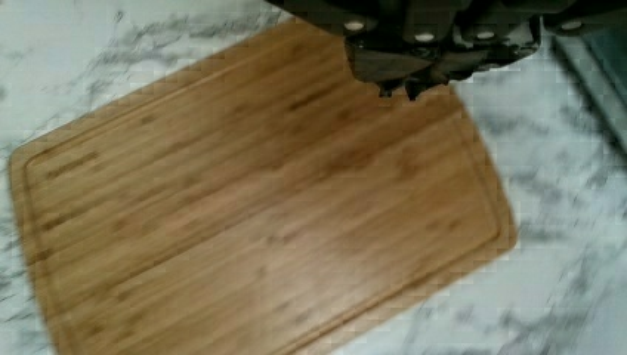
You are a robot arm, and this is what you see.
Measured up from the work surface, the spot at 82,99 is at 0mm.
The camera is 437mm above the work surface.
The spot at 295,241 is 16mm above the work surface.
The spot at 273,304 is 15mm above the work surface.
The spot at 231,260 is 16mm above the work surface.
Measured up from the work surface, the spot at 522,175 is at 0mm.
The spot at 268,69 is 17mm above the work surface.
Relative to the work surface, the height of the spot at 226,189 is 16mm.
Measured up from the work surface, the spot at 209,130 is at 16mm.
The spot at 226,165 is 16mm above the work surface.
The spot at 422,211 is 15mm above the work surface.
